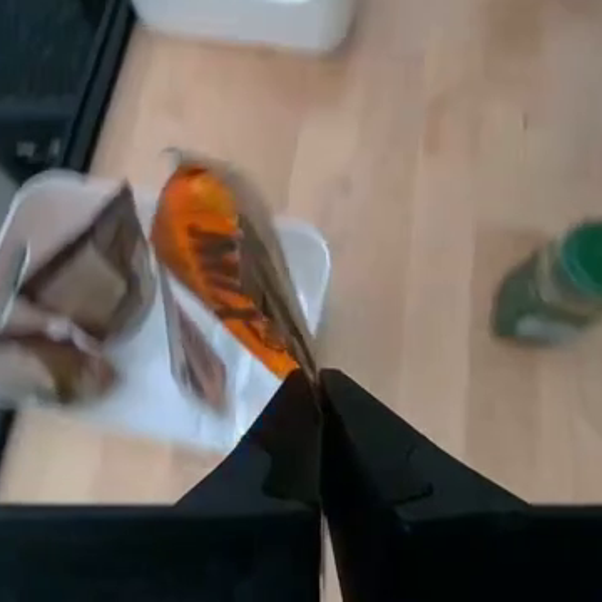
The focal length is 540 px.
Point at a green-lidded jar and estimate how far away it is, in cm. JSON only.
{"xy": [561, 291], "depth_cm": 29.0}
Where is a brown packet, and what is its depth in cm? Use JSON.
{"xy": [22, 365], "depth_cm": 29.3}
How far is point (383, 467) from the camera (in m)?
0.066
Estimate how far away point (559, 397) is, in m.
0.360
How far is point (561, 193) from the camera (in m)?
0.406
